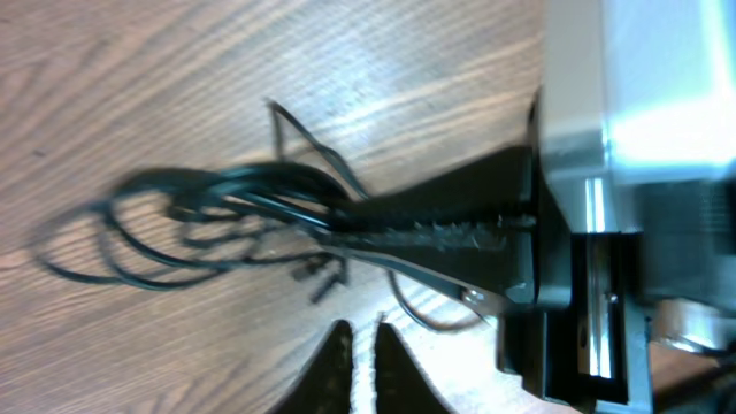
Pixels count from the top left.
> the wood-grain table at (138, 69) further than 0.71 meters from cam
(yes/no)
No
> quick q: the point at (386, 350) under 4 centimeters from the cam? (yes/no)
No
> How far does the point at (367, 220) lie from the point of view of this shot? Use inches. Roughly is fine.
5 inches
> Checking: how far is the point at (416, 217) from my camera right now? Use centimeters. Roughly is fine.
13 centimeters
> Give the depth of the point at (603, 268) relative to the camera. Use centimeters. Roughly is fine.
10 centimeters
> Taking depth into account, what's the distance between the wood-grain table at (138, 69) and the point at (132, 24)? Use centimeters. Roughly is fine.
3 centimeters
